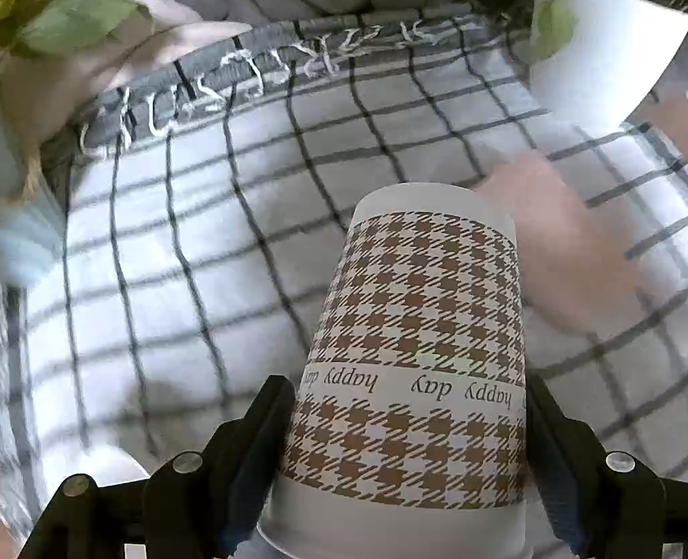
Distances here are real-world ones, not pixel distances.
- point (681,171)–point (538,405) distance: 35.9 cm
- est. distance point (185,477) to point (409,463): 4.5 cm
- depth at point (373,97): 35.4 cm
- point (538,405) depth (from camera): 8.7 cm
